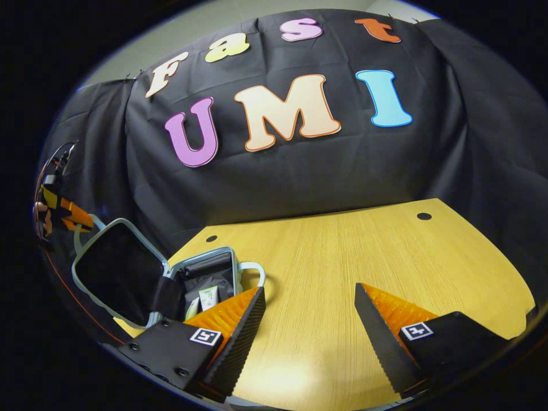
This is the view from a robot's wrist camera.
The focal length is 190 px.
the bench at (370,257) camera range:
16.4in
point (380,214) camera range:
23.8in
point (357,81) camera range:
19.2in
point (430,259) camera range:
12.4in
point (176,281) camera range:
18.6in
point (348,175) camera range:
25.1in
